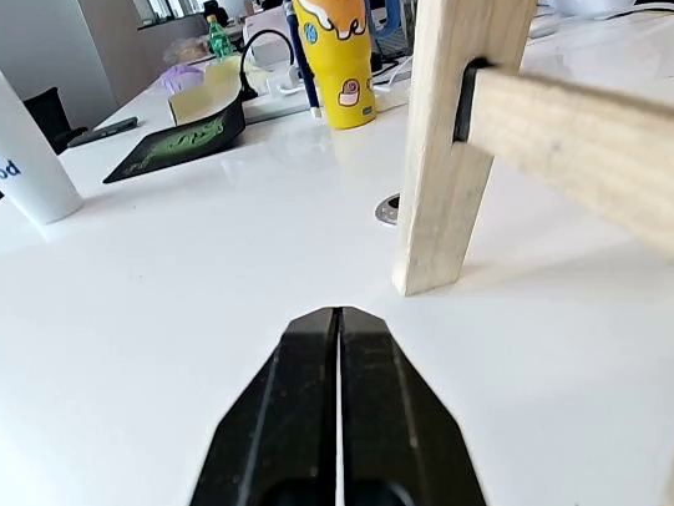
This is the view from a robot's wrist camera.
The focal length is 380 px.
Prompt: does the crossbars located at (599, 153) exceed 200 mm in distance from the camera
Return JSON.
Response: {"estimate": false}

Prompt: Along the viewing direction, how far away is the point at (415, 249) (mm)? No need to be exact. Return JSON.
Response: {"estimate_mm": 199}

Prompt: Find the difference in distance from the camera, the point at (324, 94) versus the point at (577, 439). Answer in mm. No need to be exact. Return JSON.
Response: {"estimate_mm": 395}

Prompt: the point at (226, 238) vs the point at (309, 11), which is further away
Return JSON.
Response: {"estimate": "point at (309, 11)"}

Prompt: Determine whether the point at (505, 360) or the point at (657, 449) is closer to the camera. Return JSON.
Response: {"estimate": "point at (657, 449)"}

